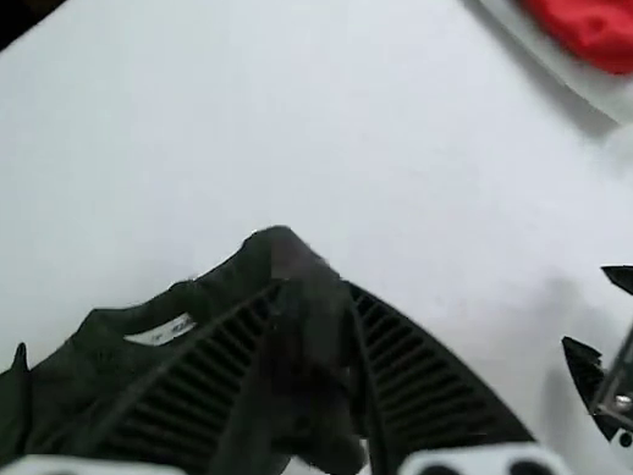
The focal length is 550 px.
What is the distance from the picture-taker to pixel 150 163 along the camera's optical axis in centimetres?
34.2

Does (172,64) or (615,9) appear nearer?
(615,9)

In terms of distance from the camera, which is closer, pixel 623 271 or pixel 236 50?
pixel 623 271

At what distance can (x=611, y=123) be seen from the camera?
296mm

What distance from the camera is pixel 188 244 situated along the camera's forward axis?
0.329 metres

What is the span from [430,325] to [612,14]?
0.182 m

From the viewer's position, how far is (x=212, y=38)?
0.349 metres

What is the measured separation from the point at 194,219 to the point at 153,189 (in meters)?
0.034

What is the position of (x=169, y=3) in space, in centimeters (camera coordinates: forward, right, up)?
(35.9, -9.6, 15.3)

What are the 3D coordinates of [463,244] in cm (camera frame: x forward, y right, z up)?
(30.1, 8.1, -0.4)

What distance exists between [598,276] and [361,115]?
0.156 m

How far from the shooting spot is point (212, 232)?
32.8 cm

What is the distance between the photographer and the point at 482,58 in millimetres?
315

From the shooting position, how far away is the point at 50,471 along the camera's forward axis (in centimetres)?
7.5

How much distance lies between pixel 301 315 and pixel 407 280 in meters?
0.192

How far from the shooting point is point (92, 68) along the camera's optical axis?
361 mm

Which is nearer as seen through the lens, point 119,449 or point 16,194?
point 119,449
